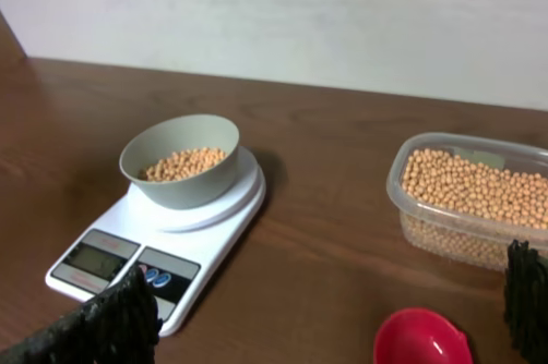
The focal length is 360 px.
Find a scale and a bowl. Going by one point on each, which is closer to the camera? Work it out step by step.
Scale: pixel (176, 242), depth ≈ 34.1 cm
Bowl: pixel (195, 131), depth ≈ 41.1 cm
Comparison: 34.1 < 41.1
Closer: scale
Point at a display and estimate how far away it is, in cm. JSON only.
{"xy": [92, 259], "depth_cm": 33.7}
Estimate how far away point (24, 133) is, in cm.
58.3
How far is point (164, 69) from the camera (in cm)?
75.3
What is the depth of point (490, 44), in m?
0.49
